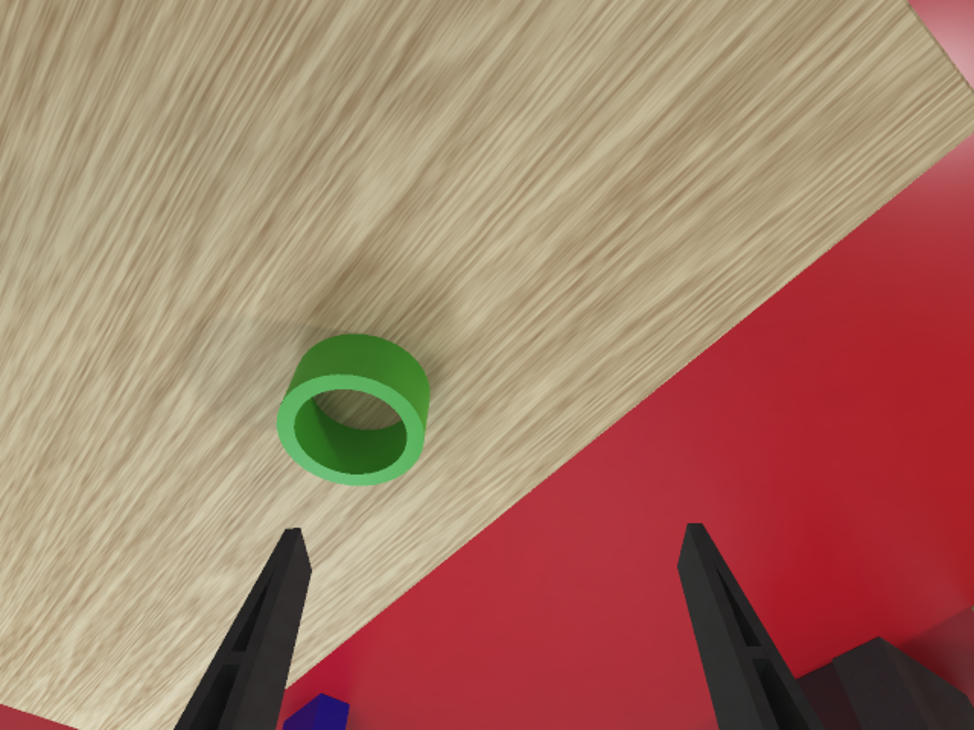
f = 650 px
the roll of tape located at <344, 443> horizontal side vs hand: left
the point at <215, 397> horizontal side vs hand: left
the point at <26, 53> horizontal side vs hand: left
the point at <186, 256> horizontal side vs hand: left
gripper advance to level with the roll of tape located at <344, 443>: 28 centimetres
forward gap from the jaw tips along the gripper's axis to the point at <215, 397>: 30 centimetres
